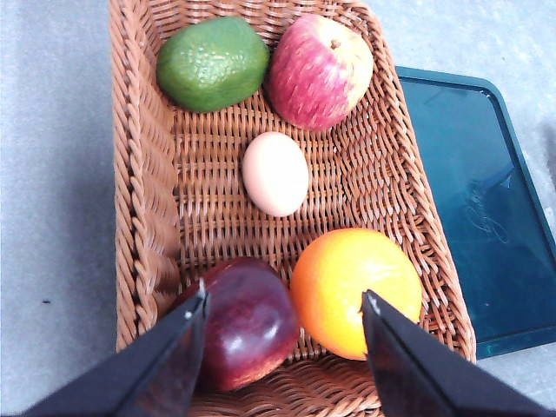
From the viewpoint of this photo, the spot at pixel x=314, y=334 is 23 cm away.
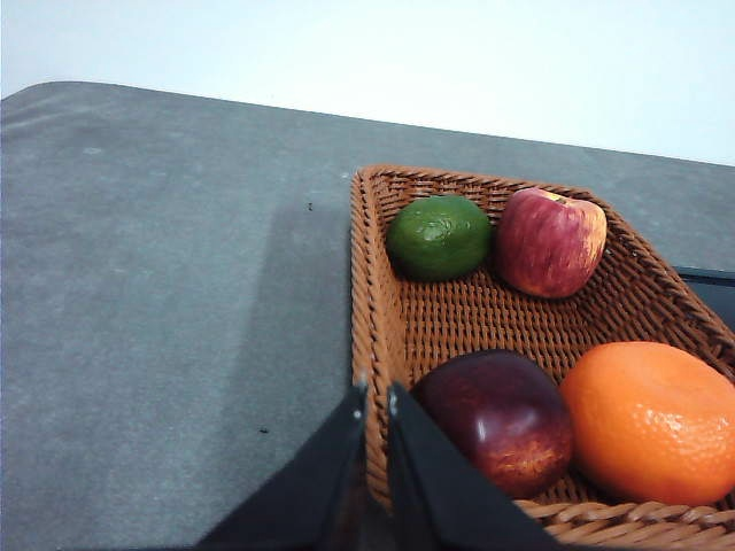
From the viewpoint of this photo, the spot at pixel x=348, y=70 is 68 cm away.
